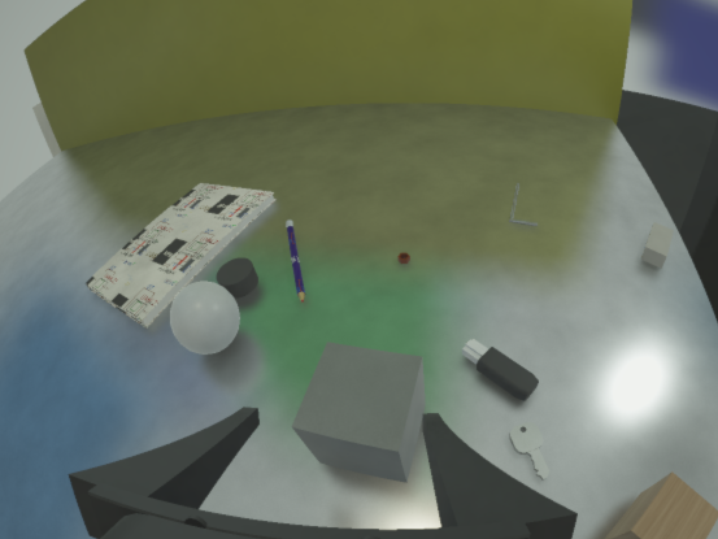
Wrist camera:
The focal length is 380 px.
Between the plug at (501, 369) and the hex key at (513, 209), the one lying at greater depth is the hex key.
The distance from the cap at (238, 277) to the ball at (204, 317) is 7.9 cm.
Given the cube at (364, 411) and the cap at (238, 277), the farther one from the lens is the cap.
The camera sees the ball at (204, 317) at a depth of 25.7 cm.
